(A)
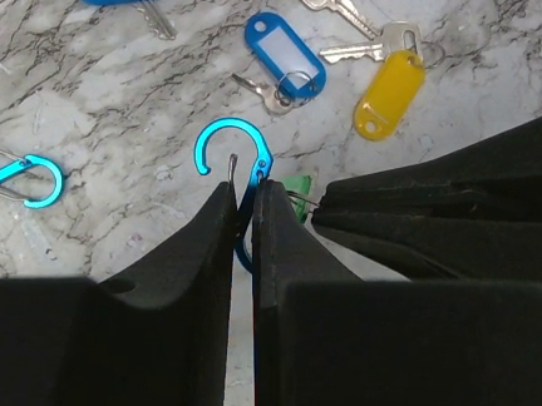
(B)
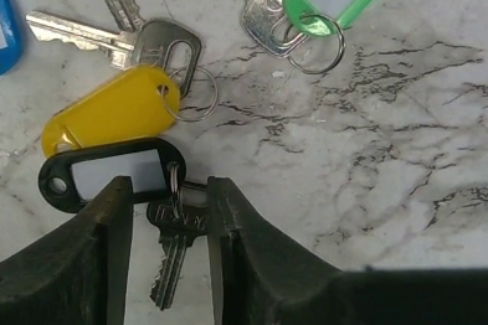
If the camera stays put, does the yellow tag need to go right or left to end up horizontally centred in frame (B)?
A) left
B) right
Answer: B) right
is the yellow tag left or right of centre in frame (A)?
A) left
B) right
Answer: B) right
